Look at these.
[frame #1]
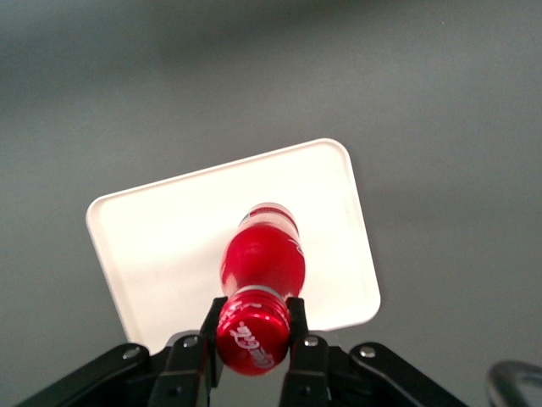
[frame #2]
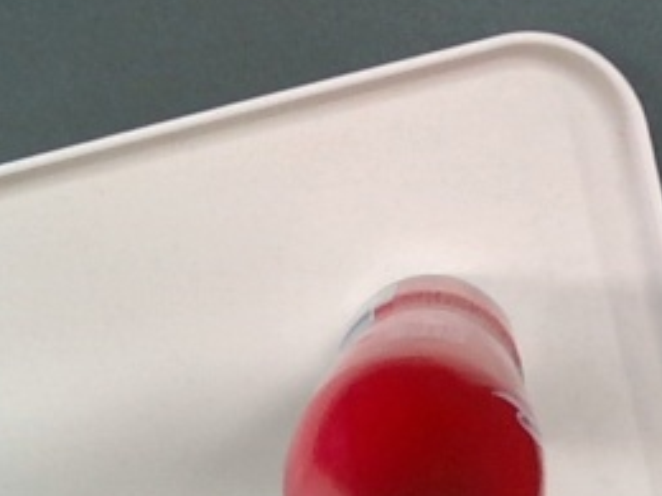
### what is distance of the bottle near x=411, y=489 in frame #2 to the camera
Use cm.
15.2 cm.

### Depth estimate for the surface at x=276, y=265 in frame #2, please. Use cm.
30.2 cm.

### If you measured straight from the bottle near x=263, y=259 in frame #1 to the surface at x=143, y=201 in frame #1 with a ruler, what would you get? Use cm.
35.7 cm.

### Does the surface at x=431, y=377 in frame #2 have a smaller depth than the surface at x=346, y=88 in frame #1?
Yes.

